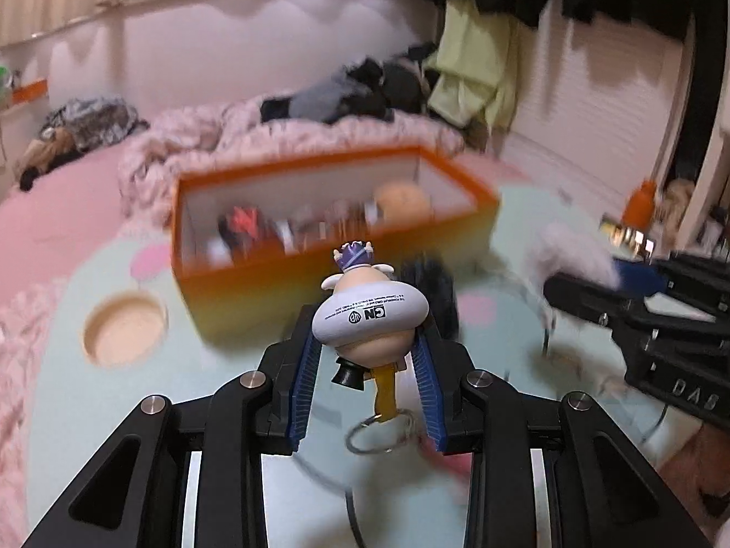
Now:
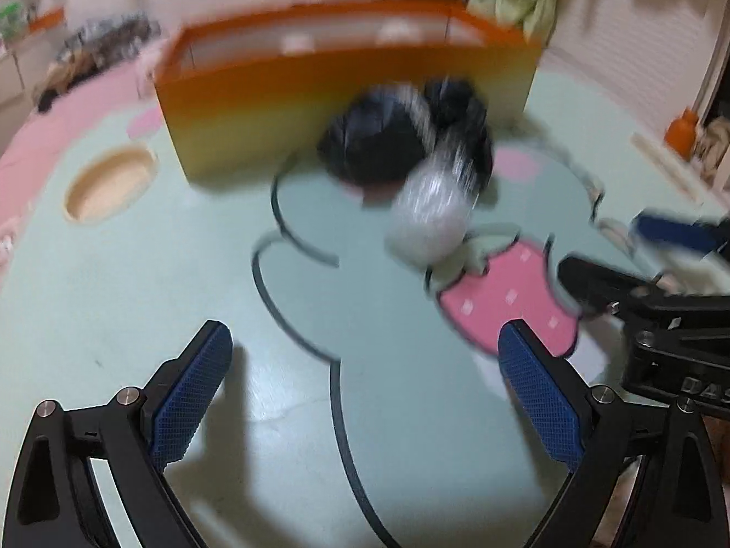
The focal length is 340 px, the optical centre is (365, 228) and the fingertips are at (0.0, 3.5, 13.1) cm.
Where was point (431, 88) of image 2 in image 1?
[408, 274]
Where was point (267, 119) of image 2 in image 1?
[274, 296]
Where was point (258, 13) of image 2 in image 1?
[245, 165]
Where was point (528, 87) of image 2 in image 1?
[492, 233]
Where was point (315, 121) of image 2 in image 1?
[313, 294]
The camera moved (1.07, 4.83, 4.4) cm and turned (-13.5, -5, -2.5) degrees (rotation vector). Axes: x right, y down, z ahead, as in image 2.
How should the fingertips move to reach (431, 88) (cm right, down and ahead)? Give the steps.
In image 1: (408, 274)
Lens distortion: too large to triangulate
Depth ~ 15.2 cm
Right of the camera ~ 3.2 cm
Down from the camera ~ -6.7 cm
Offset = (right, down, depth) - fingertips = (3.2, -6.7, 15.2) - (0.0, 3.5, 13.1) = (3.2, -10.2, 2.1) cm
Is that point where the fingertips would close? no
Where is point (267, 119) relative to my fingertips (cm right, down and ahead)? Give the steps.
In image 1: (274, 296)
Lens distortion: too large to triangulate
Depth ~ 16.6 cm
Right of the camera ~ -5.1 cm
Down from the camera ~ -5.7 cm
Offset = (right, down, depth) - fingertips = (-5.1, -5.7, 16.6) - (0.0, 3.5, 13.1) = (-5.1, -9.2, 3.5) cm
Is that point where the fingertips would close? no
